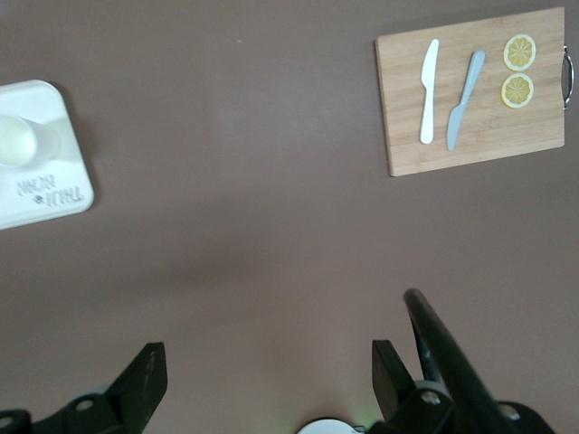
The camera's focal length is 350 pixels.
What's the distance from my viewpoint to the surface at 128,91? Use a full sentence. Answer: The scene depth at the surface at 128,91 is 58.4cm.
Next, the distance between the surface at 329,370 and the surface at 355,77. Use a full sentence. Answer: The surface at 329,370 and the surface at 355,77 are 56.6cm apart.
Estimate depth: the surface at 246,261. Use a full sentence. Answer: Measured from the camera, the surface at 246,261 is 65.5cm away.
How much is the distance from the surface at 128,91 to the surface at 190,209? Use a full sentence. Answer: Between the surface at 128,91 and the surface at 190,209, the distance is 22.2cm.
